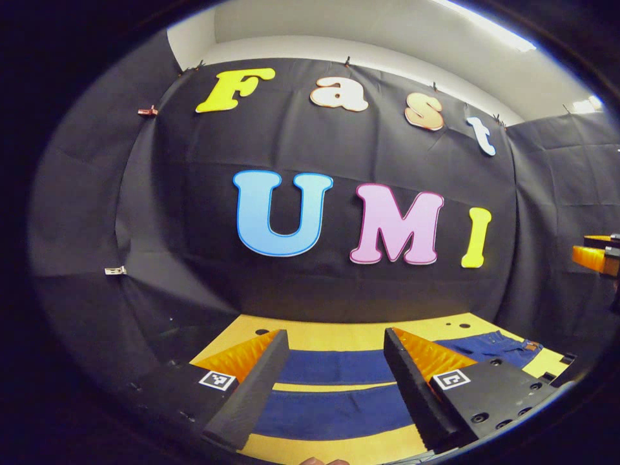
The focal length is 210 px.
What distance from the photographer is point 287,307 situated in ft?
2.45

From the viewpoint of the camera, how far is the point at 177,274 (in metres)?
0.68

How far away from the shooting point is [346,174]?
69.1cm

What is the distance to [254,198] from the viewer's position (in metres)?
0.68

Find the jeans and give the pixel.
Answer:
(334, 410)

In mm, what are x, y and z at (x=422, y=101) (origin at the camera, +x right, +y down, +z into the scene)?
(499, -712, 679)

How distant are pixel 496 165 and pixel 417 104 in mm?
552

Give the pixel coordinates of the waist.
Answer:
(518, 345)

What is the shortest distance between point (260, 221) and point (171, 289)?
1.535 feet

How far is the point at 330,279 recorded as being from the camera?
73.4 centimetres

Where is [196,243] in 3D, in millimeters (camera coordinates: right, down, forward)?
(-433, 43, 697)

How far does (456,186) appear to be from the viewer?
2.254 ft

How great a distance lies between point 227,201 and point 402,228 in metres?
0.64

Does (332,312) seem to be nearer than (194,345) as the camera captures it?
No

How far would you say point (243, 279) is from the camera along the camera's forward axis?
72.7 centimetres

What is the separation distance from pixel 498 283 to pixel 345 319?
33.59 inches

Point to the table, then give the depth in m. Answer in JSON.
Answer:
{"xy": [334, 337], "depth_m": 0.660}

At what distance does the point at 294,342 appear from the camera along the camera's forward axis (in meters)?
0.61
